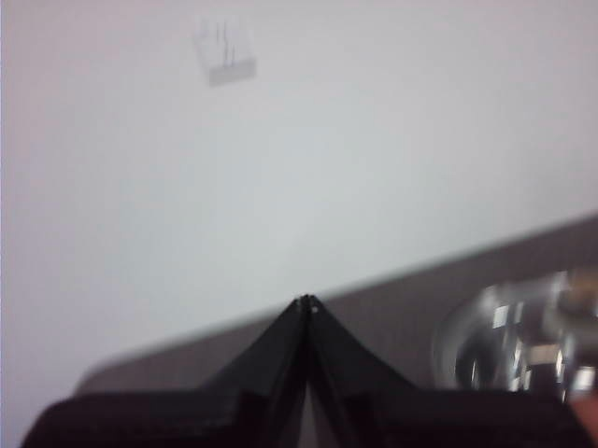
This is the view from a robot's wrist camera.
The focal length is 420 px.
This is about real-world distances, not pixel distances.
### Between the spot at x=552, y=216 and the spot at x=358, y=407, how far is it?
38.0 inches

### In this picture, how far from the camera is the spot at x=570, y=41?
31.9 inches

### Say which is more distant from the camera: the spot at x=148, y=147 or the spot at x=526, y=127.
The spot at x=526, y=127

